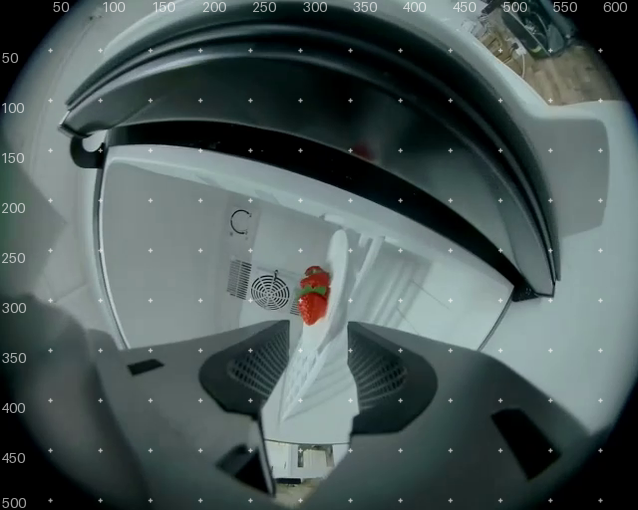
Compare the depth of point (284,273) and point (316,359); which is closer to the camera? point (316,359)
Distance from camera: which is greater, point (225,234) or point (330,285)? point (225,234)
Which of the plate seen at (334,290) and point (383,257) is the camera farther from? point (383,257)
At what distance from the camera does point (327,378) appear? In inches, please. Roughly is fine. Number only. 12
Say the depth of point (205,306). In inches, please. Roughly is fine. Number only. 11
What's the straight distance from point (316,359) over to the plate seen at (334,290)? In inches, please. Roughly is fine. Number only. 3
